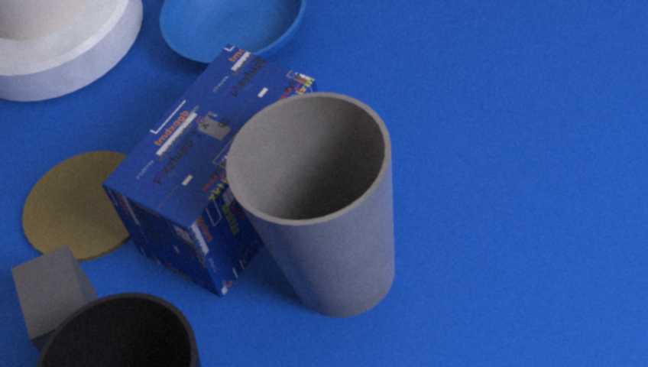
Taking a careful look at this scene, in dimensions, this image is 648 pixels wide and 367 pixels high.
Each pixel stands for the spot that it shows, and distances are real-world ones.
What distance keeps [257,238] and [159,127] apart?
0.087m

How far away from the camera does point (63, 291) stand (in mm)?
638

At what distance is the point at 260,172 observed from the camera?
2.036 ft

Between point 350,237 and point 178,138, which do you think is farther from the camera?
point 178,138

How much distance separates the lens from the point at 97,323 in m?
0.601

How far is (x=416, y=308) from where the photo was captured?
648mm

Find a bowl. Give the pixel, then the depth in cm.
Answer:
[228,24], 80.6 cm

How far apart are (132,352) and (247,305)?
3.07 inches

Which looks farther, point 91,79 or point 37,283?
point 91,79

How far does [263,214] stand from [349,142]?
83 mm

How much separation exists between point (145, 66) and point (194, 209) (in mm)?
210

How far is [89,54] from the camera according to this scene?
0.780 m

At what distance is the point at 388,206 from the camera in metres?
0.594

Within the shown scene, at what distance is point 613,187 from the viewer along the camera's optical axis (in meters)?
0.672

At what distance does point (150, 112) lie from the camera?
0.775m

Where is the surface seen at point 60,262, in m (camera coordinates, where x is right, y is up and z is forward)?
(-0.150, -0.045, 0.651)

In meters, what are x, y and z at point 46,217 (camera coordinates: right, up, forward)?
(-0.177, -0.022, 0.731)

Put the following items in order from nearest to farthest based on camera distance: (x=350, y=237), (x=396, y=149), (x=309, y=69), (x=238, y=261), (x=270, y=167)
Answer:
(x=350, y=237)
(x=270, y=167)
(x=238, y=261)
(x=396, y=149)
(x=309, y=69)

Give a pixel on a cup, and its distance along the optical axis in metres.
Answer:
(318,179), 0.650 metres
